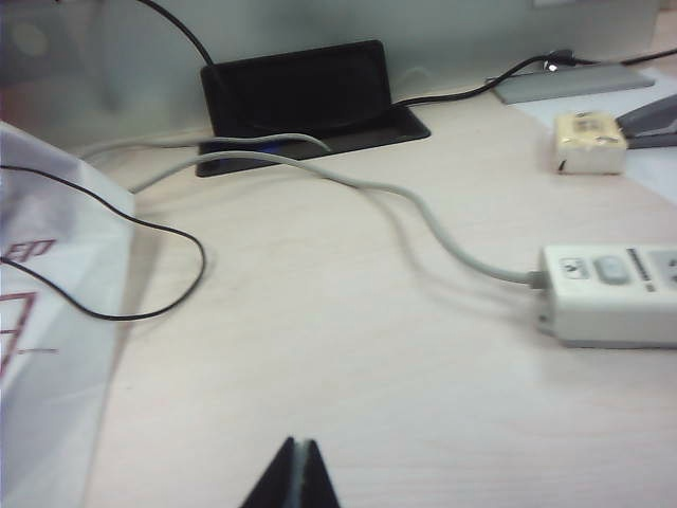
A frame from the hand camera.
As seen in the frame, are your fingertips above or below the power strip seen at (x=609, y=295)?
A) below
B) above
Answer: A
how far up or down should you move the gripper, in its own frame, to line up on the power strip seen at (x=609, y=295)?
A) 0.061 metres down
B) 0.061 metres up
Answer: A
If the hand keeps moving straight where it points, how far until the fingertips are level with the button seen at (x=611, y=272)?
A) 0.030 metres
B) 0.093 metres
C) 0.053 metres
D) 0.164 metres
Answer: D
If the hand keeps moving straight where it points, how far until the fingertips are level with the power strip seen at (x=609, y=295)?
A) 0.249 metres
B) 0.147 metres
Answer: B
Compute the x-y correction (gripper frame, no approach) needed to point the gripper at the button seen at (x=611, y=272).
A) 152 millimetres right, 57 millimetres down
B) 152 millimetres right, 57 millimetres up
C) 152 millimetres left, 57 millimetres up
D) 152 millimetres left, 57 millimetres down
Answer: A
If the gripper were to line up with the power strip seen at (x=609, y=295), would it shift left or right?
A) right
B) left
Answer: A
